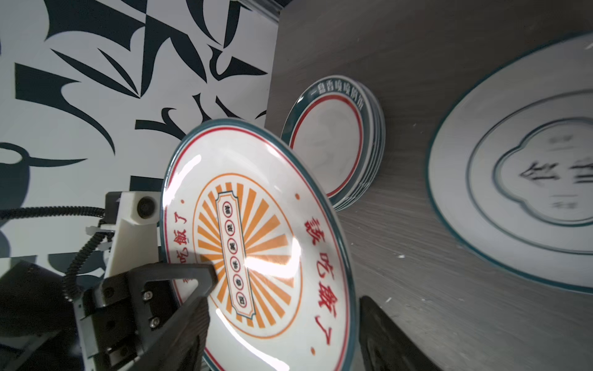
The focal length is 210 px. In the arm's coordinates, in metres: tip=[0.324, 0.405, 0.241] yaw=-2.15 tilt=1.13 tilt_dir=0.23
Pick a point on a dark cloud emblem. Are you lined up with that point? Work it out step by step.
Dark cloud emblem: at (519, 167)
Spot straight below the gripper: (321, 296)
Error right in the picture ≈ 0.057 m
Error up in the picture ≈ 0.083 m
Picture right, in the arm's axes = (cos(yaw), sin(yaw)) = (cos(-2.15), sin(-2.15)) = (-0.547, -0.837)
Picture up, in the arm's axes = (-sin(yaw), cos(yaw)) = (0.837, -0.547)
Move = error right × picture right + error up × picture up = 0.057 × (-0.547, -0.837) + 0.083 × (0.837, -0.547) = (0.038, -0.093) m
Target = tip + move = (0.324, 0.405) + (0.038, -0.093) = (0.362, 0.312) m
Distance to move = √(0.038² + (-0.093)²) = 0.100 m
Lined up (within 0.02 m)? 0.100 ≥ 0.02, so no
